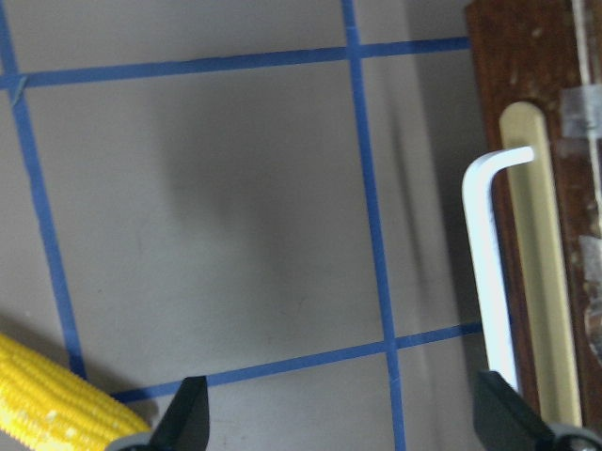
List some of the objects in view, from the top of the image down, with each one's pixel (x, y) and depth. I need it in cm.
- brown wooden board: [524, 50]; 19.7 cm
- white bent tube: [477, 181]; 20.5 cm
- yellow corn cob: [44, 406]; 28.1 cm

